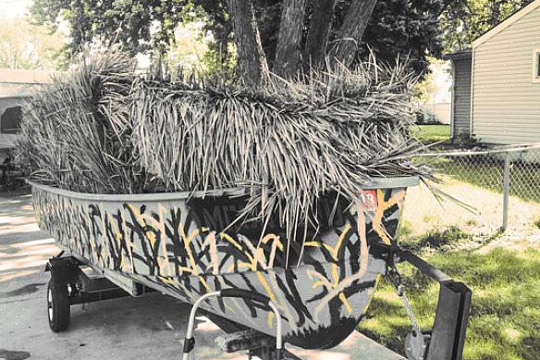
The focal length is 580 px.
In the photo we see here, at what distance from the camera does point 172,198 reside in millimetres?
3270

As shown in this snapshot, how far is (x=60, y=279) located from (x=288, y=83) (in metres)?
3.01

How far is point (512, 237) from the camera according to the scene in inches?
316

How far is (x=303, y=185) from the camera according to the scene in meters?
2.84

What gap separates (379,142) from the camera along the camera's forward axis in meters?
3.14

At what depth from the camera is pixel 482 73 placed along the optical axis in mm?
18318

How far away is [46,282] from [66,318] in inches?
74.4

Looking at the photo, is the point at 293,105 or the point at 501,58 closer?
the point at 293,105

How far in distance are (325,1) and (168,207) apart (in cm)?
491

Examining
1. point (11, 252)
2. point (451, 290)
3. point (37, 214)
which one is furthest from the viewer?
point (11, 252)

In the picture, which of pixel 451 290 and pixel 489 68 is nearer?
pixel 451 290

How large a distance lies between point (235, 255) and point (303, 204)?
1.81 feet

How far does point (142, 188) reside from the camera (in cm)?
377

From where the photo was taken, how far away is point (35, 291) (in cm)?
650

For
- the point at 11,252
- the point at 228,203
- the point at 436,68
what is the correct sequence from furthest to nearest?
the point at 436,68 → the point at 11,252 → the point at 228,203

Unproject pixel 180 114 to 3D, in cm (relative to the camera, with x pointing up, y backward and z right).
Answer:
(38, -332, -51)

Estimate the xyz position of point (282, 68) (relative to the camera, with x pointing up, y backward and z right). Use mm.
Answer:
(1307, -6807, 146)

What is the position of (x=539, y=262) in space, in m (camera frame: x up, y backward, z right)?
(-0.96, -6.82, 3.14)

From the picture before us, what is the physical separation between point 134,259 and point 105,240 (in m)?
0.41

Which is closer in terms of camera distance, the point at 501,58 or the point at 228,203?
the point at 228,203

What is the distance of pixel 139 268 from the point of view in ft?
12.0

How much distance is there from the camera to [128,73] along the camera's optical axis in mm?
3879

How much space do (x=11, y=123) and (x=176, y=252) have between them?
12.9 meters
